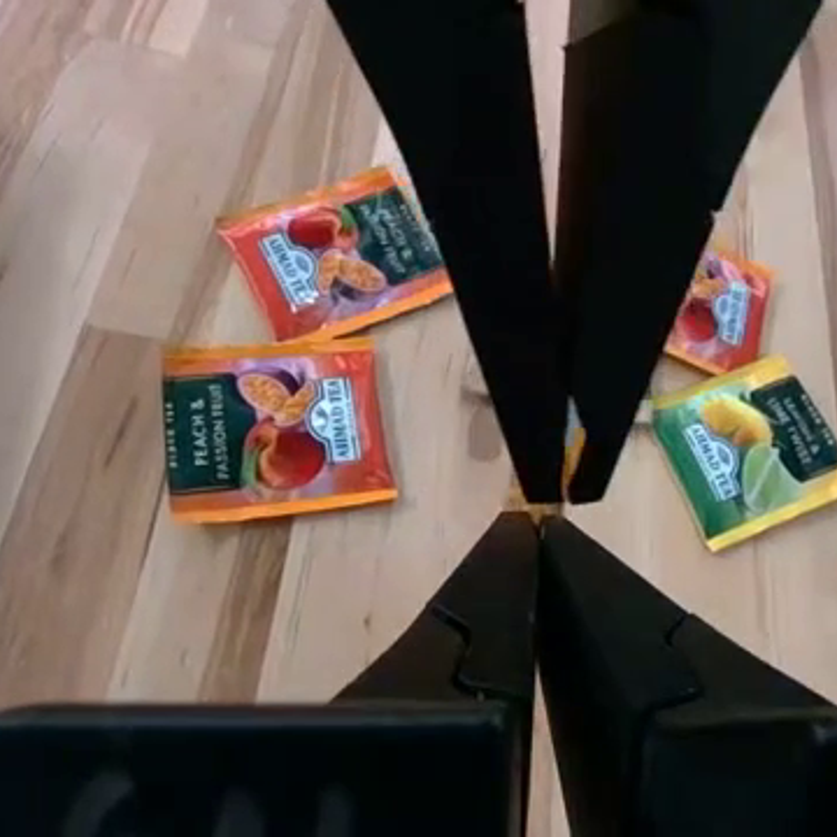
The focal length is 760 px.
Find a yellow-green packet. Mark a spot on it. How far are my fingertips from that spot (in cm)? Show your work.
Where the fingertips would meet: pixel (547, 556), depth ≈ 11.0 cm
Yellow-green packet: pixel (759, 461), depth ≈ 30.4 cm
Ahead = object depth - fingertip depth = 30.4 - 11.0 = 19.4 cm
Right of the fingertips ≈ 10.4 cm
Down from the fingertips ≈ -0.4 cm
Total distance = √(ahead² + right² + down²) = √(19.4² + 10.4² + (-0.4)²) = 22.0 cm
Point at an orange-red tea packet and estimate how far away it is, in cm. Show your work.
Pixel: (273, 426)
Opposite edges: (167, 438), (380, 422)
Span in pixels = √((380 - 167)² + (438 - 422)²) = 214 px
Physical span ≈ 7.3 cm
Distance = focal length × physical span / span in pixels = 760 × 7.3 / 214 = 25.9 cm
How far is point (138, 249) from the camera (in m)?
0.285
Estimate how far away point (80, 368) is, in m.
0.262
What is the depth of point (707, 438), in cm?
30.4
